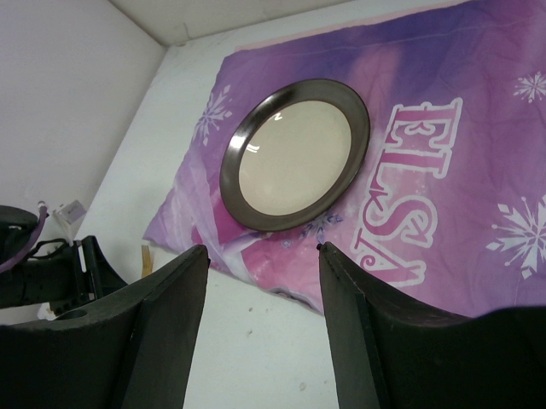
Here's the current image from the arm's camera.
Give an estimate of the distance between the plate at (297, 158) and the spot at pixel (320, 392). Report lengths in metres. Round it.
0.27
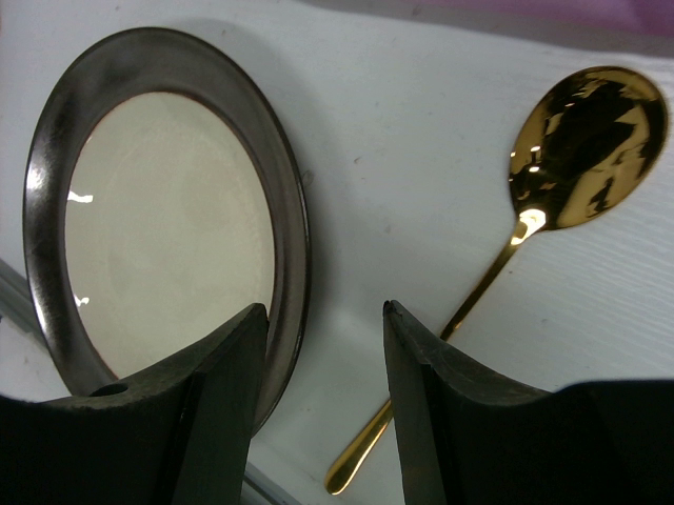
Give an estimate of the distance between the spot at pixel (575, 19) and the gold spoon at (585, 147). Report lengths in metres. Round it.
0.04
